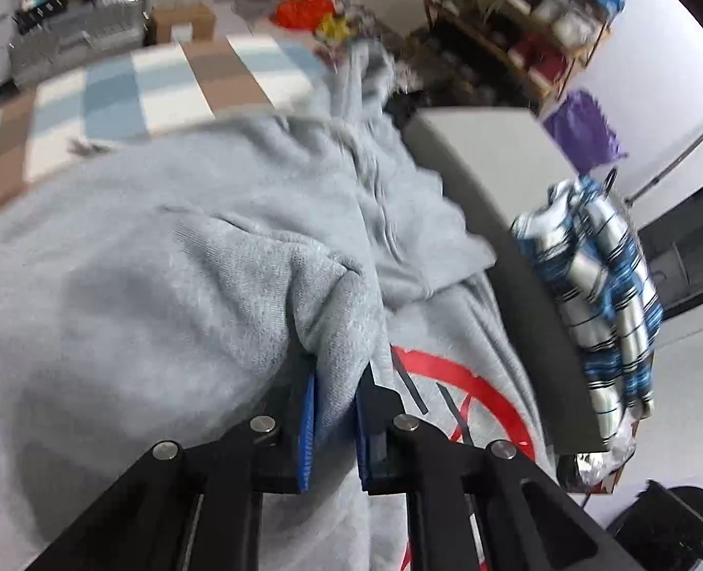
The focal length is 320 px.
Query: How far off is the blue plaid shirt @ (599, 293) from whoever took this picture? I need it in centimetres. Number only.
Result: 17.7
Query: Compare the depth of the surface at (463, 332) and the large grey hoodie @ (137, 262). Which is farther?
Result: surface at (463, 332)
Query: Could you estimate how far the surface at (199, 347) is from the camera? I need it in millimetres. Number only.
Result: 108
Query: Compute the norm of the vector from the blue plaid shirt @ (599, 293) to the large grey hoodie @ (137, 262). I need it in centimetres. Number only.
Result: 27.2
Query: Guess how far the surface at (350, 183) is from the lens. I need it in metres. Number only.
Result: 0.165
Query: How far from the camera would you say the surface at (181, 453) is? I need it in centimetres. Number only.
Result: 6.2
